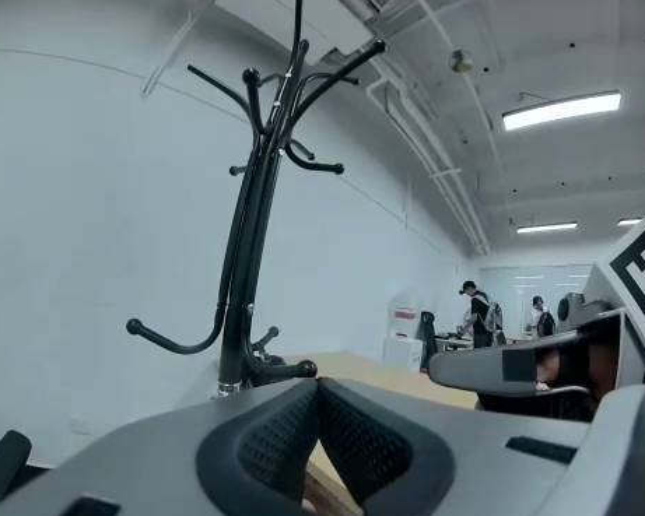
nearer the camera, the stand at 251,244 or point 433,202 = stand at 251,244
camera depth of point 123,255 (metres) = 0.72
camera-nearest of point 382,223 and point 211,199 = point 211,199
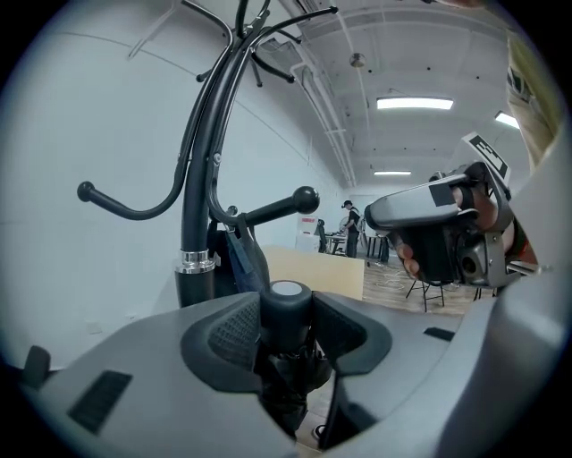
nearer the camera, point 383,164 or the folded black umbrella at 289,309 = folded black umbrella at 289,309
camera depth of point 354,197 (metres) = 4.92
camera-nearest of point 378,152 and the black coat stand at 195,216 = black coat stand at 195,216
